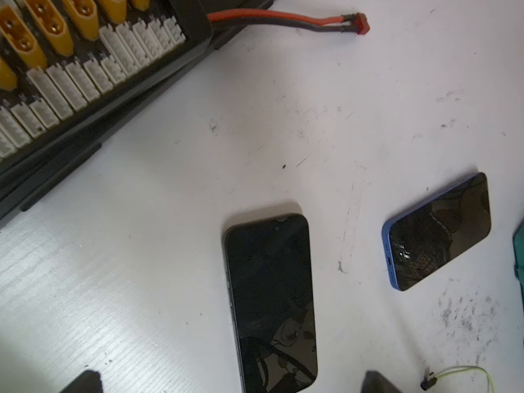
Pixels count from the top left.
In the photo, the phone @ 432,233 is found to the right of the gripper.
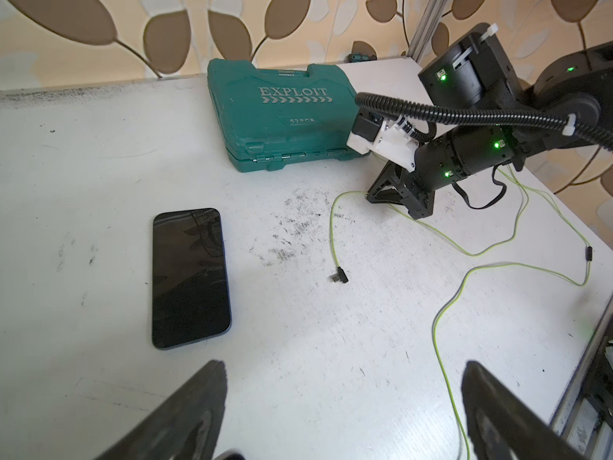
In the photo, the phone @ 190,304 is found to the left of the gripper.
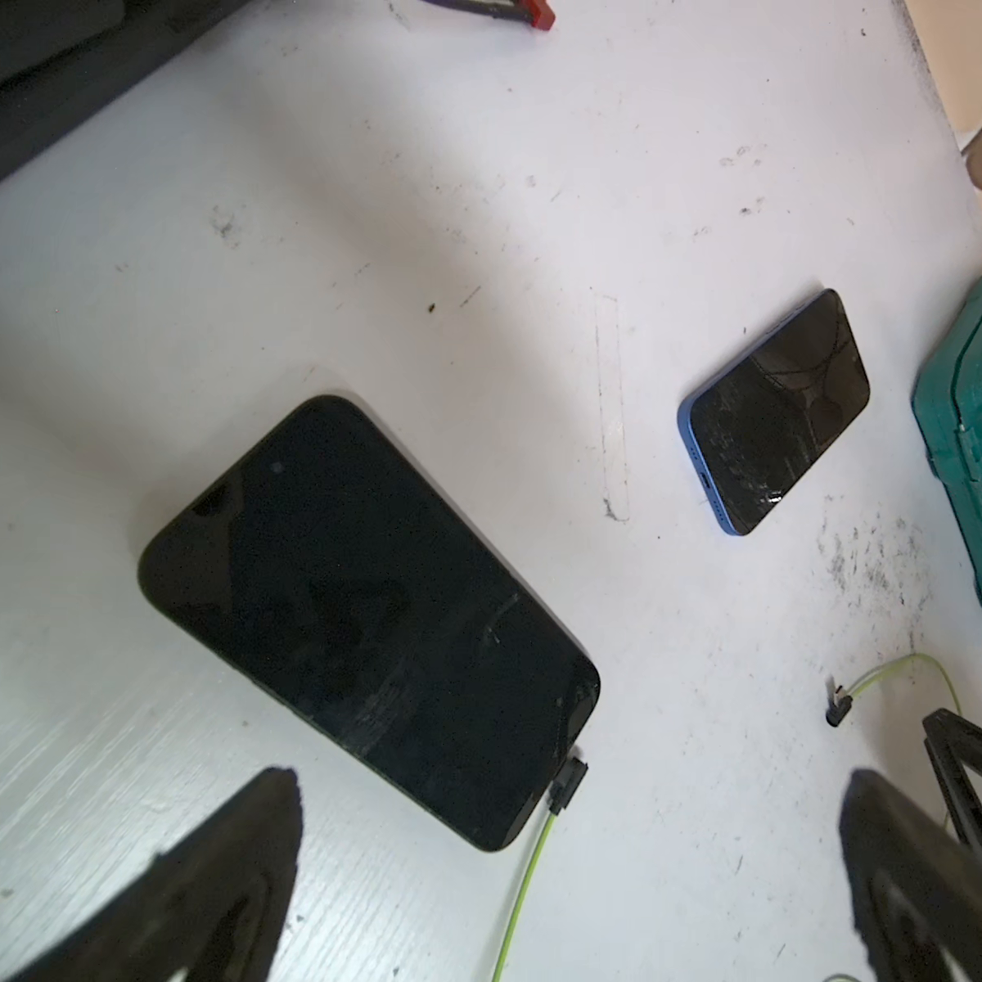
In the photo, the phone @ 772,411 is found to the right of the gripper.
